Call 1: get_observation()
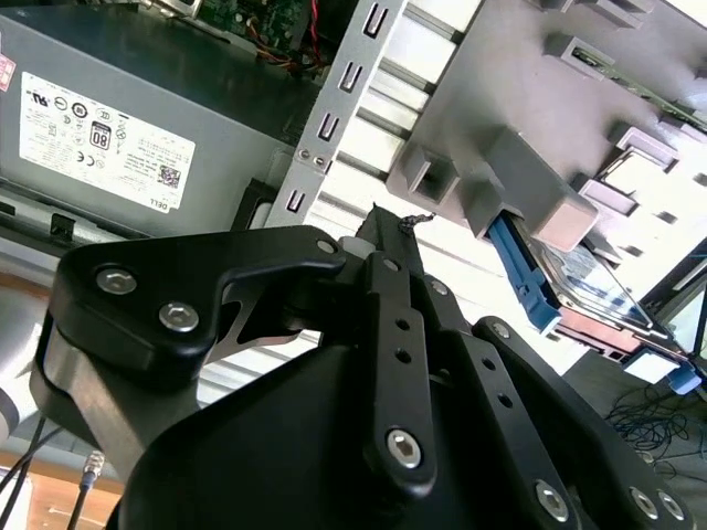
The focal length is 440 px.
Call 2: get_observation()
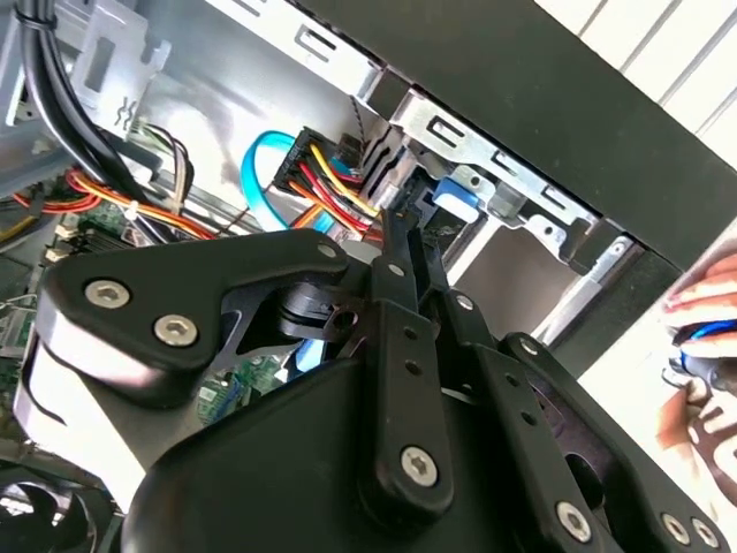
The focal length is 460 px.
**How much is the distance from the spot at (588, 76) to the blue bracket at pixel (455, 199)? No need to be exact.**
5 centimeters

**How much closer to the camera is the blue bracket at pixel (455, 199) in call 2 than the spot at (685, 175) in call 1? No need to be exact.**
21 centimeters

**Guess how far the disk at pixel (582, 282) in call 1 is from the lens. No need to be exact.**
29 centimeters

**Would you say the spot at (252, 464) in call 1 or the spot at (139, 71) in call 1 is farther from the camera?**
The spot at (139, 71) in call 1

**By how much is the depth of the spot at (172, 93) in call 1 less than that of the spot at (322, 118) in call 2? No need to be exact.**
11 centimeters

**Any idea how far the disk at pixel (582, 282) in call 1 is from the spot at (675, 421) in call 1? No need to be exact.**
192 centimeters

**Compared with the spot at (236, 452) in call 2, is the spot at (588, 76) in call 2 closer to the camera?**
No

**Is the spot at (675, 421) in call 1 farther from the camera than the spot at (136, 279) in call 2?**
Yes

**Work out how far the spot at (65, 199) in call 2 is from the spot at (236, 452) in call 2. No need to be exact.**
28 centimeters

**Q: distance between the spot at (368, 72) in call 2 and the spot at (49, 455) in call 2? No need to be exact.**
41 centimeters

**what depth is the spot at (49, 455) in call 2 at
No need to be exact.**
37 centimeters

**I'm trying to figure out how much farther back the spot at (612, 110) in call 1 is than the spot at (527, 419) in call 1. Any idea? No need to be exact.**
25 centimeters

